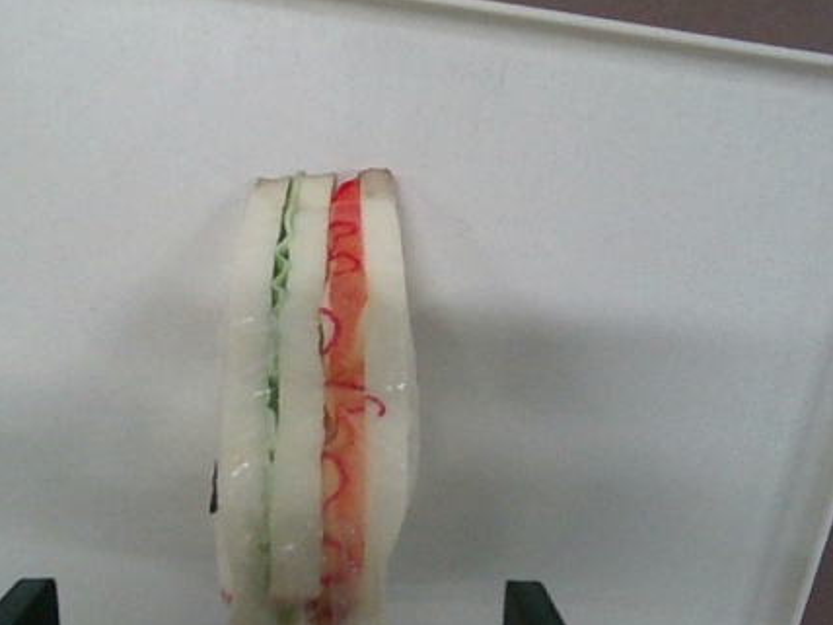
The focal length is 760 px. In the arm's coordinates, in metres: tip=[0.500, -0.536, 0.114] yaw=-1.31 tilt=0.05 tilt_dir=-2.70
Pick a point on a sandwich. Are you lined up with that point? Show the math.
Sandwich: pixel (314, 477)
Going straight down, the gripper lands at: (291, 554)
Offset right in the picture ~ 0.005 m
Offset up in the picture ~ 0.016 m
Picture right, in the arm's axes = (cos(yaw), sin(yaw)) = (cos(-1.31), sin(-1.31)) = (0.258, -0.966)
Picture up, in the arm's axes = (-sin(yaw), cos(yaw)) = (0.966, 0.258)
Move = offset right * picture right + offset up * picture up = 0.005 * (0.258, -0.966) + 0.016 * (0.966, 0.258) = (0.017, -0.001) m
Target = tip + move = (0.500, -0.536) + (0.017, -0.001) = (0.517, -0.537) m
Length of the move = sqrt(0.017**2 + (-0.001)**2) = 0.017 m
Lined up (within 0.02 m)? 0.017 < 0.02, so yes
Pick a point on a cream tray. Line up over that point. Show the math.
Cream tray: pixel (10, 261)
Going straight down, the gripper lands at: (291, 554)
Offset right in the picture ~ -0.099 m
Offset up in the picture ~ 0.062 m
Picture right, in the arm's axes = (cos(yaw), sin(yaw)) = (cos(-1.31), sin(-1.31)) = (0.258, -0.966)
Picture up, in the arm's axes = (-sin(yaw), cos(yaw)) = (0.966, 0.258)
Move = offset right * picture right + offset up * picture up = -0.099 * (0.258, -0.966) + 0.062 * (0.966, 0.258) = (0.034, 0.112) m
Target = tip + move = (0.500, -0.536) + (0.034, 0.112) = (0.534, -0.424) m
Length of the move = sqrt(0.034**2 + 0.112**2) = 0.117 m
Lined up to begin with (within 0.02 m)? 0.117 >= 0.02, so no
